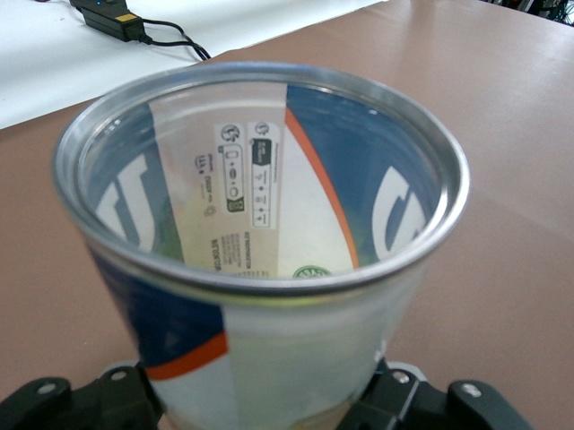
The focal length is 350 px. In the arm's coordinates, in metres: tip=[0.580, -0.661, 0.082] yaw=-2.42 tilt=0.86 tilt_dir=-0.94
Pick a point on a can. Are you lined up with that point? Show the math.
Can: at (269, 233)
Going straight down, the gripper lands at: (262, 404)
Offset right in the image ≈ -0.002 m
Offset up in the image ≈ 0.039 m
Image right, in the arm's axes = (cos(yaw), sin(yaw)) = (cos(-2.42), sin(-2.42)) = (-0.751, -0.661)
Image up, in the arm's axes = (-sin(yaw), cos(yaw)) = (0.661, -0.751)
Move = offset right × image right + offset up × image up = -0.002 × (-0.751, -0.661) + 0.039 × (0.661, -0.751) = (0.027, -0.028) m
Target = tip + move = (0.580, -0.661) + (0.027, -0.028) = (0.607, -0.689) m
Distance to move = √(0.027² + (-0.028)²) = 0.039 m
Lined up (within 0.02 m)? 0.039 ≥ 0.02, so no
